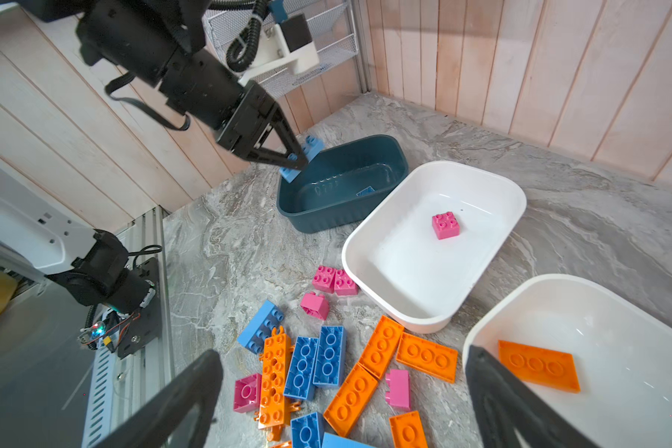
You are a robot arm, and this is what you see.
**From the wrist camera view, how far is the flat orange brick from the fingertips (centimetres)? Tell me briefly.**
Something like 27.3cm.

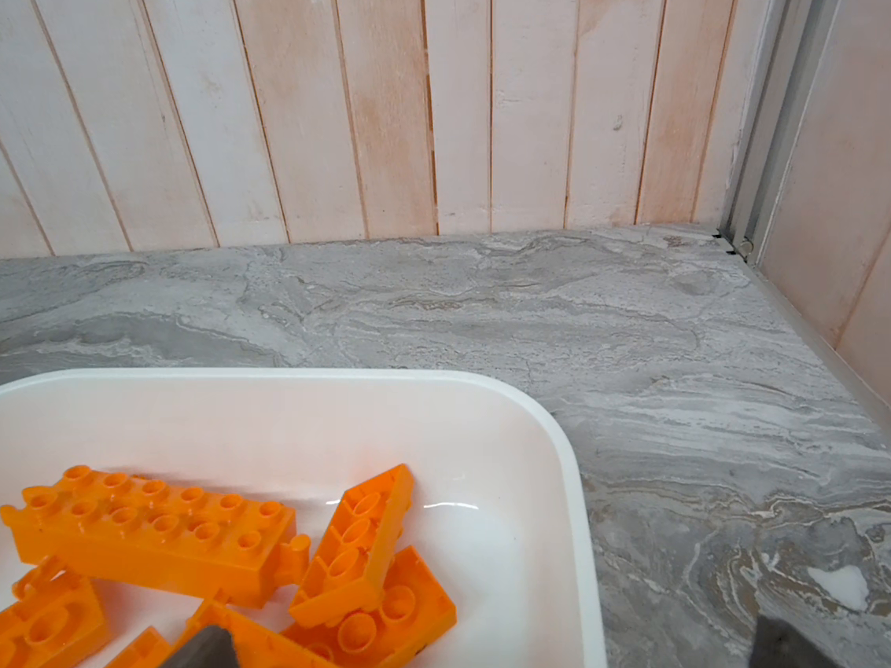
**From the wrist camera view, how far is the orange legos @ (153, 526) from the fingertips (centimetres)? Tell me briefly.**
Something like 16.0cm.

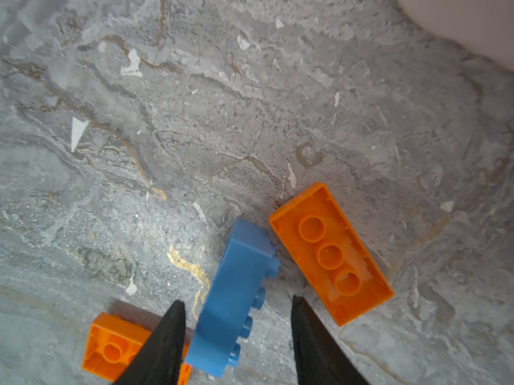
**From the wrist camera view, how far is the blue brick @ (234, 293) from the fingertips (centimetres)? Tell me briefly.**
Something like 0.7cm.

